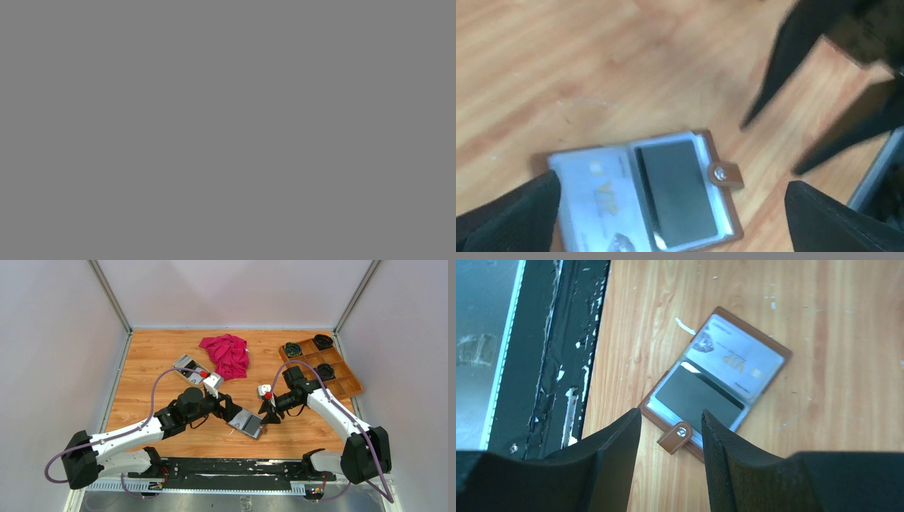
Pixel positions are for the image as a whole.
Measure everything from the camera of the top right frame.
Estimate the physical length of the dark card at (x=675, y=195) from the picture. (in cm)
Answer:
8.3
narrower than 3.6 cm, the dark card at (x=675, y=195)?
Answer:
No.
Give an estimate of the distance between the dark card at (x=675, y=195) and the white card at (x=594, y=209). (in cm)
Answer:
6.7
Depth of the dark card at (x=675, y=195) from the viewer (cm)?
Answer:
33.5
